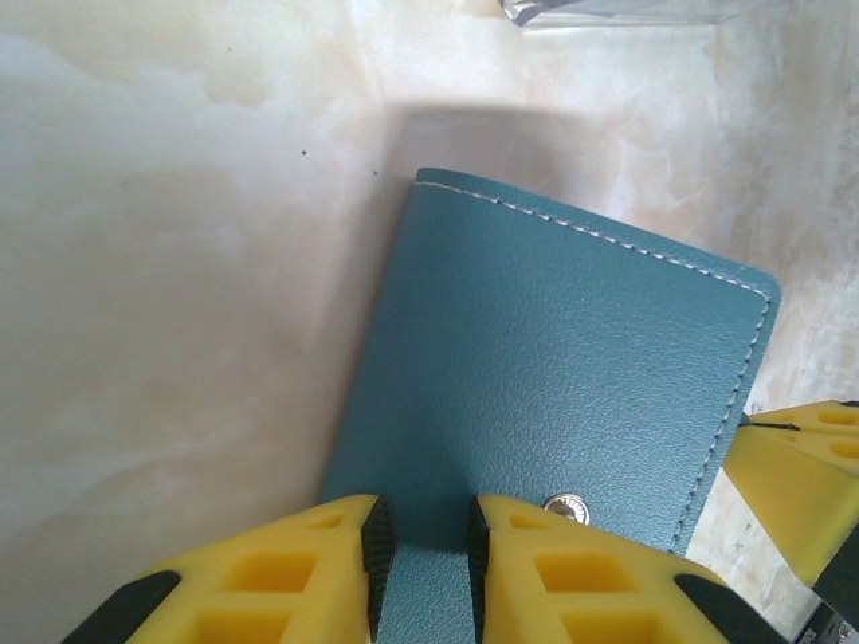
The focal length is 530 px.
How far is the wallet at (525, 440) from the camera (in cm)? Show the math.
Actual size ≈ 6.9 cm
Edge pixels: (353, 384), (705, 499)
Apparent size = √((705 - 353)² + (499 - 384)²) = 370 px
Depth = focal length × actual size / apparent size = 530 × 6.9 / 370 = 9.9 cm
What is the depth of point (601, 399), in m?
0.092
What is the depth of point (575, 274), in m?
0.090
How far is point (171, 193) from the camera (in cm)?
7.5
